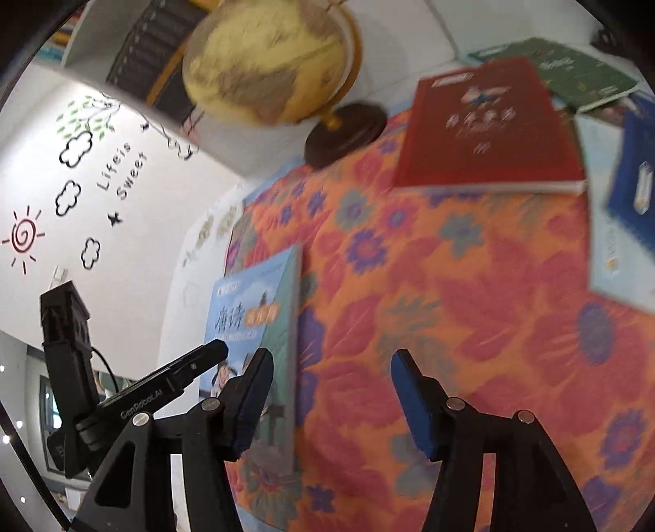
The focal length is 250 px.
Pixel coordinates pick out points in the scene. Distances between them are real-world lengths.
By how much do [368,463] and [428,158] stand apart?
0.252 metres

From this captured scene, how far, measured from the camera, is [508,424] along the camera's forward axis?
0.060 m

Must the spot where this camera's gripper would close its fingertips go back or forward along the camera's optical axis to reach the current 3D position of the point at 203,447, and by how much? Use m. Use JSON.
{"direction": "back", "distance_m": 0.075}

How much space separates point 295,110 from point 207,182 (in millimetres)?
1837

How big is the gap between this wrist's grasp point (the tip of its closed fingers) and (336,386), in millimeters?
65

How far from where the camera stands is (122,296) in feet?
3.458

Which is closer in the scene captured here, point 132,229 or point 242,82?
point 242,82

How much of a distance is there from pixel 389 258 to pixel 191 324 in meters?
0.391

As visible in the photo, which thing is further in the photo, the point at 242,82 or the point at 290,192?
the point at 290,192

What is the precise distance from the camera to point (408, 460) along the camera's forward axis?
0.129 meters

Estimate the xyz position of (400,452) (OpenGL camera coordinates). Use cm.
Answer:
(4.6, -10.7, -13.5)

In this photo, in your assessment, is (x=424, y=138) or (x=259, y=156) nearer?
(x=424, y=138)

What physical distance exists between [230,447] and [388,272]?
0.527 feet

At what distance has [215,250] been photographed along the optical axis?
457 mm

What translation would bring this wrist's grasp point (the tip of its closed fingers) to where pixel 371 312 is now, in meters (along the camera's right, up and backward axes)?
(0.030, 0.018, -0.057)

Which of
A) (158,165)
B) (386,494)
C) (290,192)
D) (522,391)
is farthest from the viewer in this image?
(158,165)

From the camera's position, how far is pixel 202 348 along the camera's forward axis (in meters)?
0.177

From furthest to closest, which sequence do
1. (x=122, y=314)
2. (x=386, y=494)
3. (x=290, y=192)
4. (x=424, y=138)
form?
(x=122, y=314) > (x=290, y=192) > (x=424, y=138) > (x=386, y=494)

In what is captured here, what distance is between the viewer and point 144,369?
42.08 inches

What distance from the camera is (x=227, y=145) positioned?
41.7 centimetres

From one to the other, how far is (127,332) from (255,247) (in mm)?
1282

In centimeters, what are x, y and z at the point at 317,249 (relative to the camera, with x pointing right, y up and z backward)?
(-1.2, 3.8, -24.6)

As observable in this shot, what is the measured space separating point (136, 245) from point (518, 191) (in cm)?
167.1

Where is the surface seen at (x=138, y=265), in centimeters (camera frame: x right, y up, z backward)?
(-112.7, 13.5, -116.4)

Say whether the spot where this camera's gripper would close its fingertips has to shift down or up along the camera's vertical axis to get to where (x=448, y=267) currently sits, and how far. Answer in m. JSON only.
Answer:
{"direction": "up", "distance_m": 0.051}

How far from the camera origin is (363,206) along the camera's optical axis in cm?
22.7

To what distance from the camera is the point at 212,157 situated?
44.3cm
